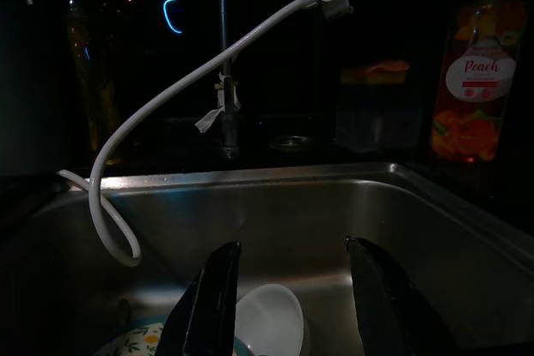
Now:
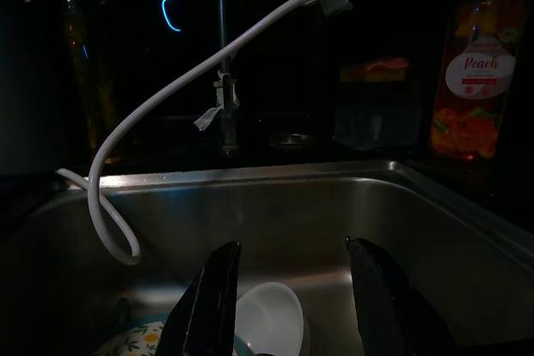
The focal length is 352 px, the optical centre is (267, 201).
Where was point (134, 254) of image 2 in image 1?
[135, 256]
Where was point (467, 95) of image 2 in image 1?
[467, 98]
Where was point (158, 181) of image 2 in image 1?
[159, 183]
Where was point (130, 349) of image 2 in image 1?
[130, 350]
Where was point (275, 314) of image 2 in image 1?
[275, 316]
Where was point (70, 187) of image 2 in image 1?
[72, 189]
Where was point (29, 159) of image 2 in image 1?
[31, 160]
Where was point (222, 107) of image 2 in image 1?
[223, 109]
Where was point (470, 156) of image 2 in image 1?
[471, 159]
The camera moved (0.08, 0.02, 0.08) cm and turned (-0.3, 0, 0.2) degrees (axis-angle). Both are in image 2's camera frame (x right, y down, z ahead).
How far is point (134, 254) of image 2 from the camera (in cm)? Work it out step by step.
Match in image 1: (135, 256)
Lens distortion: small
With the camera's turn undone = (135, 256) rotated by (0.3, 0, -0.2) degrees = (135, 255)
Shift in x = 135 - 134 = 1 px, too small to triangulate
Depth ≈ 44.3 cm
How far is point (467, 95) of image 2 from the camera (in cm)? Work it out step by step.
Match in image 1: (467, 98)
Lens distortion: small
With the camera's turn undone = (467, 98) rotated by (0.3, 0, -0.2) degrees = (467, 95)
Shift in x = 467 - 467 = 0 px, too small to triangulate
Depth ≈ 48.9 cm
